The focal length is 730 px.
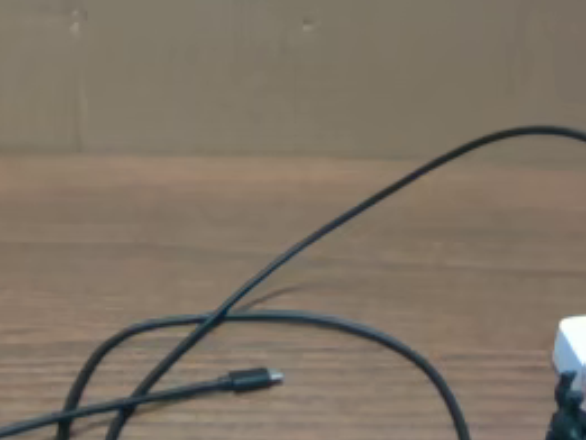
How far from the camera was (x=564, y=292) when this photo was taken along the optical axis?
468 millimetres

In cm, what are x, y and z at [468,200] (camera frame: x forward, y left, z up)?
(57.0, -12.8, 1.5)

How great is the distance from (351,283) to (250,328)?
0.256 ft

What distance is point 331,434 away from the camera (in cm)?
35.2

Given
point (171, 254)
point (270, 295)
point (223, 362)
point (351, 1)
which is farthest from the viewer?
point (351, 1)

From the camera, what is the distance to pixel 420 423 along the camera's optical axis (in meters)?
0.364

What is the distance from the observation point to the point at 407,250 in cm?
50.3

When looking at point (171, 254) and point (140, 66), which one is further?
point (140, 66)

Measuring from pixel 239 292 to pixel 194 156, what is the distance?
224 mm

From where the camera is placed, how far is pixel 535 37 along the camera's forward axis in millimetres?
593

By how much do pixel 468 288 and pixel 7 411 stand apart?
0.276 meters

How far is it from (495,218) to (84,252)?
29.1 cm

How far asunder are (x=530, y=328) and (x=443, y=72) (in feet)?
0.814

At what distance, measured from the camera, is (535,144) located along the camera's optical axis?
2.048 ft

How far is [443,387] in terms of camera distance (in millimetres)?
383

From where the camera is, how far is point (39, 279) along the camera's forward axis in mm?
453

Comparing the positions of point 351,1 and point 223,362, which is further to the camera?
point 351,1

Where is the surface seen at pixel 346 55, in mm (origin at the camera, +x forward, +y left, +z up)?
(597, -42, 134)

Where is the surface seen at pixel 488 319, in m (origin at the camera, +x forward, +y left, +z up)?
(0.438, -0.109, -0.056)

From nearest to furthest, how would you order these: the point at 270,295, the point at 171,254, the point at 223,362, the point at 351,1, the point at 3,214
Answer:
the point at 223,362 < the point at 270,295 < the point at 171,254 < the point at 3,214 < the point at 351,1

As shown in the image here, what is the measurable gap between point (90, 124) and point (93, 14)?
0.319 feet

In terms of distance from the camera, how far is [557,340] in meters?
0.396

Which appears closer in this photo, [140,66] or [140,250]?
[140,250]
